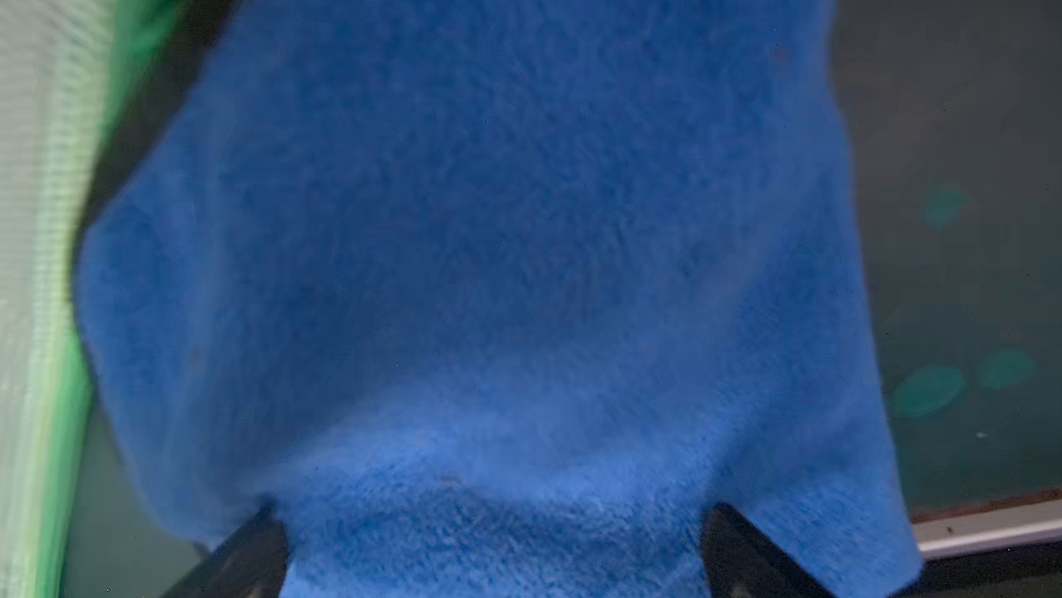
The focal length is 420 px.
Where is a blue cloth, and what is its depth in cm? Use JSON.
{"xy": [541, 342], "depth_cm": 8.0}
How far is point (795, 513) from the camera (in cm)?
9.6
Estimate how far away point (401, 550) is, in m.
0.093
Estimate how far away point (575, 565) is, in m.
0.097
